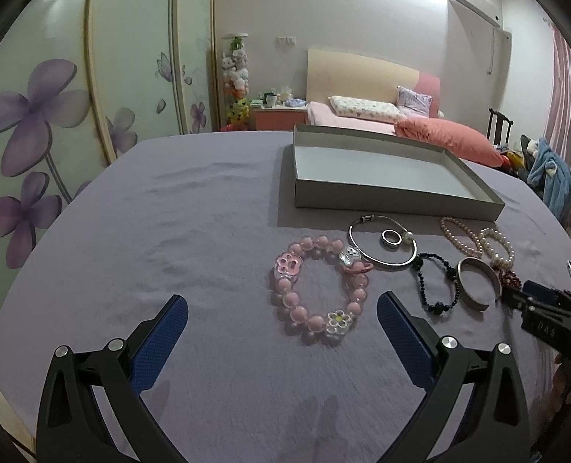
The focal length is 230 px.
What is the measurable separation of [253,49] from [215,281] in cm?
223.7

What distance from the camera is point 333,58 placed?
1.606m

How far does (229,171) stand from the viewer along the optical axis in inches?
11.83

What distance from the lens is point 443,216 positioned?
0.788ft

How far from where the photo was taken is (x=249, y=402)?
10.5cm

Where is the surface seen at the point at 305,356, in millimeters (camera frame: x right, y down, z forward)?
(13, 79, 129)

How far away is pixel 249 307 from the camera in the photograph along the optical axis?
0.155 metres

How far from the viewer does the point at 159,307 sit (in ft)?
0.484

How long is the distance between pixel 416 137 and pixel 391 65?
111.2 cm

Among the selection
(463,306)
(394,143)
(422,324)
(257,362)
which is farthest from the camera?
(394,143)

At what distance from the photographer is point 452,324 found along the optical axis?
0.138 meters

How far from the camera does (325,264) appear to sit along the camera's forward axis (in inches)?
7.33

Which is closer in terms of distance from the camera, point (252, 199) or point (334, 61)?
point (252, 199)

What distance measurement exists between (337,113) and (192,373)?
6.162 feet

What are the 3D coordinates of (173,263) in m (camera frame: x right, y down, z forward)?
(-0.097, 0.028, 0.180)

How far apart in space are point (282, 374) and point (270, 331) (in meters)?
0.032

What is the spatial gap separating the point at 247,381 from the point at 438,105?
2739 mm

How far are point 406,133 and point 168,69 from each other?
157.0cm

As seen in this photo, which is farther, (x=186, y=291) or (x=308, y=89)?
(x=308, y=89)

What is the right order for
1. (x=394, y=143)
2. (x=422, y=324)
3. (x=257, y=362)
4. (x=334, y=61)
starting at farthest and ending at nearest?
(x=334, y=61) > (x=394, y=143) > (x=257, y=362) > (x=422, y=324)

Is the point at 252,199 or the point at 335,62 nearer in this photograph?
the point at 252,199

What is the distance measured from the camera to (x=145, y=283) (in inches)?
6.36

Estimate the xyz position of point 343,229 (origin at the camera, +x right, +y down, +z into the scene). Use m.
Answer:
(0.056, -0.002, 0.218)
